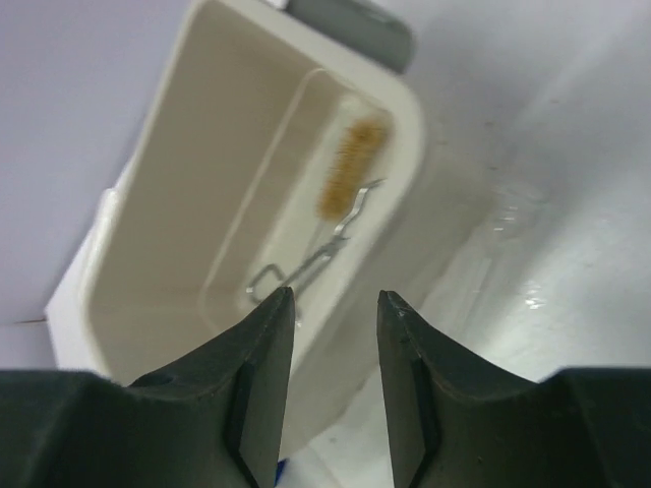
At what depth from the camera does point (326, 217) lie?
38.6 cm

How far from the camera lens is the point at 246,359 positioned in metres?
0.085

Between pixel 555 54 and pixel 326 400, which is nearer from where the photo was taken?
pixel 555 54

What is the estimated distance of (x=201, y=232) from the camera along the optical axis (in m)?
0.391

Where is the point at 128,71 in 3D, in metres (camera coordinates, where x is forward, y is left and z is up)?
(0.543, 0.239, 0.210)

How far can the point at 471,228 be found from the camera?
0.300 m

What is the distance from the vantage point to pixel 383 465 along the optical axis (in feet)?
1.110

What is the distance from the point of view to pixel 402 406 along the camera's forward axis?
0.292 ft

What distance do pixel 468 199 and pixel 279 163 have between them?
17.2cm

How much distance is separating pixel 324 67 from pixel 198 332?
294mm

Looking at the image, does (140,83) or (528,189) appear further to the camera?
(140,83)

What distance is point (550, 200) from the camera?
267 millimetres

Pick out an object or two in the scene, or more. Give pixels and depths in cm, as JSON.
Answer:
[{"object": "brush", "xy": [353, 164], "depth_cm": 36.0}, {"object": "beige tub", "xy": [170, 173], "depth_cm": 34.0}]

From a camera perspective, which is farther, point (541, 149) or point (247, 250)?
point (247, 250)

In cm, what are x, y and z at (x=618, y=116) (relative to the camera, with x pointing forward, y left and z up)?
(24.4, -16.8, 7.3)

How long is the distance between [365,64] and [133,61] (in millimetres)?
453

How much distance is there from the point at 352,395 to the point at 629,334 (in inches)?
8.09

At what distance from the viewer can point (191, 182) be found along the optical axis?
0.356 metres
